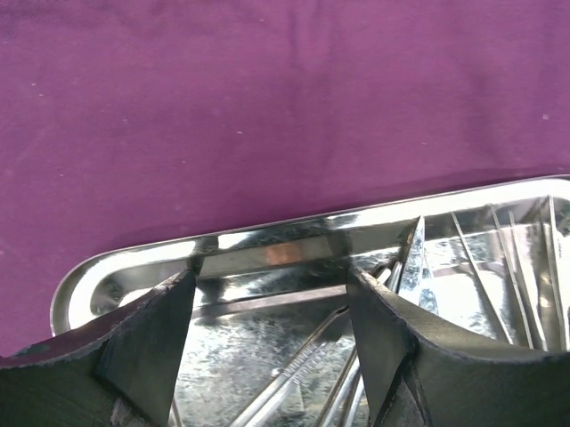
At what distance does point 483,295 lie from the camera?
0.152m

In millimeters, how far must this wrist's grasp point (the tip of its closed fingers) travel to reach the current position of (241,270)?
14

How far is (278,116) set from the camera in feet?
0.460

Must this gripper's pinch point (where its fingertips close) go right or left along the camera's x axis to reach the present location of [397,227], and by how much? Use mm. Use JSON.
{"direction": "right", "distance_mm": 53}

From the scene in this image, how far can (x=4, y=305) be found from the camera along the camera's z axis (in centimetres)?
15.7

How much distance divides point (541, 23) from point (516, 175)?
5.9 cm

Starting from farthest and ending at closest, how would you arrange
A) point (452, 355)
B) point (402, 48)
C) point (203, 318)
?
point (203, 318) > point (402, 48) > point (452, 355)

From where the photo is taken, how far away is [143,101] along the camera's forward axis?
140 millimetres

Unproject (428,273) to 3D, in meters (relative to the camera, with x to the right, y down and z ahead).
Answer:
(0.060, 0.025, 0.151)

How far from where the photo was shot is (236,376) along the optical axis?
16.1 cm

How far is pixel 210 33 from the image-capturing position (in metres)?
0.135

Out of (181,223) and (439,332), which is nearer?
(439,332)

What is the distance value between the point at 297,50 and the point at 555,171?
117 millimetres

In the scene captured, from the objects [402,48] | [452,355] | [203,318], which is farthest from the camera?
[203,318]

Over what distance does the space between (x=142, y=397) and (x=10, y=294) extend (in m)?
0.109

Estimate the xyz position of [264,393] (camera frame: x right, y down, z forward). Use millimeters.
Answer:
(-12, 84, 163)

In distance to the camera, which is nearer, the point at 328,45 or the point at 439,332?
the point at 439,332

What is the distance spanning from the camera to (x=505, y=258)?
0.149 m

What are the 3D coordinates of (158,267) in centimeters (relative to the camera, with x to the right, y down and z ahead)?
(-5.8, 2.2, 15.1)

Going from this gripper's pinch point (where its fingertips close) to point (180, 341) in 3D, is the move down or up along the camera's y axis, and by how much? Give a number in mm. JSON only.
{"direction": "down", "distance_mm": 22}

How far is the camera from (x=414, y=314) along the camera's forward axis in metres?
0.094

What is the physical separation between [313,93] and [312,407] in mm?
142

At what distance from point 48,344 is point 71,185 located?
9.1 cm

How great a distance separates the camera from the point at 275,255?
151mm

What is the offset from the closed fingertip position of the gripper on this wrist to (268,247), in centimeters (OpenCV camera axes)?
(-0.1, -1.1, 0.2)

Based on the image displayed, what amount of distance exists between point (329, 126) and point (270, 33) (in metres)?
0.043
